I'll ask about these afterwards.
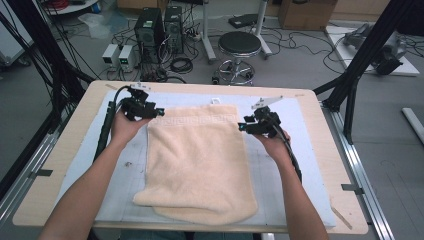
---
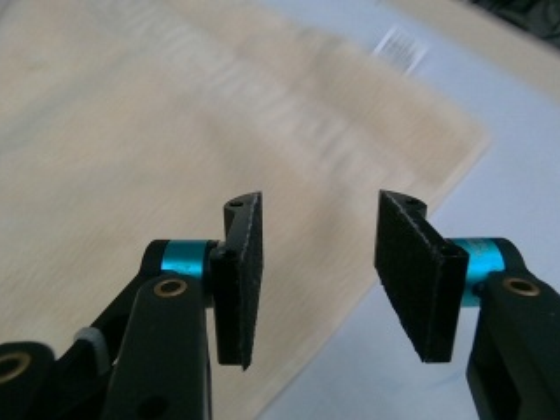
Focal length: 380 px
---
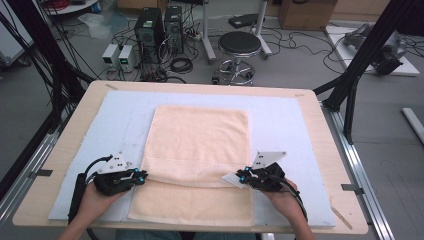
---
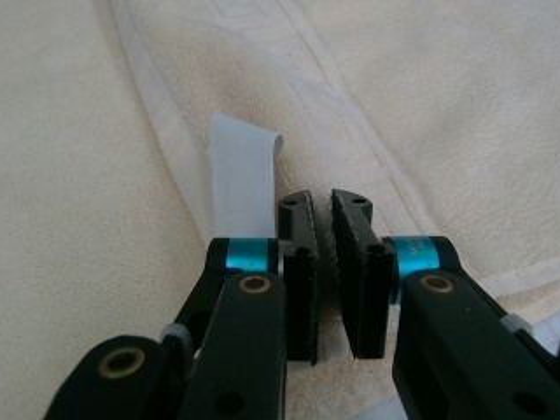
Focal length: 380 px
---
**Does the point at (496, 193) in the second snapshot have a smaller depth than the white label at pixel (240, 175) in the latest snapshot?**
No

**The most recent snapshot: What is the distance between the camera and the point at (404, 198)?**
14.8 cm

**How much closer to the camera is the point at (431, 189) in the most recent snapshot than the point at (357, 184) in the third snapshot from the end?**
5.4 cm

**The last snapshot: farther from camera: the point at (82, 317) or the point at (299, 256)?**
The point at (82, 317)

